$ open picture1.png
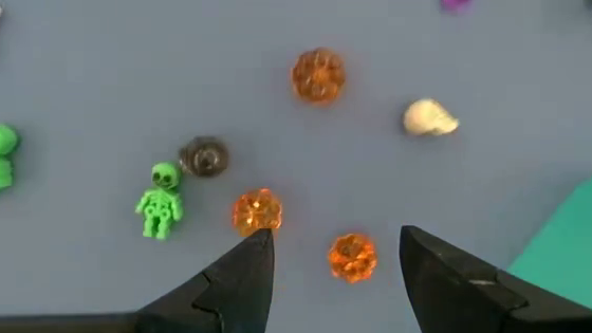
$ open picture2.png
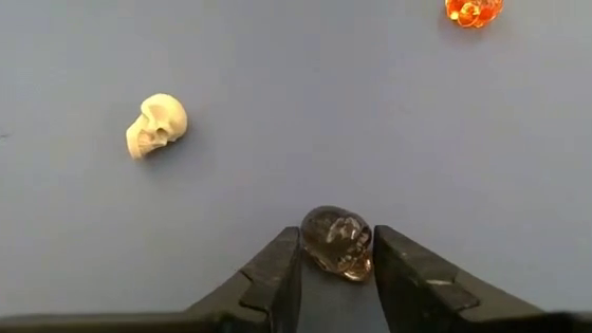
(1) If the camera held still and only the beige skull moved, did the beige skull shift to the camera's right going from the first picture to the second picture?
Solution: No.
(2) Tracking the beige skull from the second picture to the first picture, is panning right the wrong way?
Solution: No.
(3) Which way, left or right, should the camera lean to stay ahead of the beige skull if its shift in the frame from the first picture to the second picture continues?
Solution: Left.
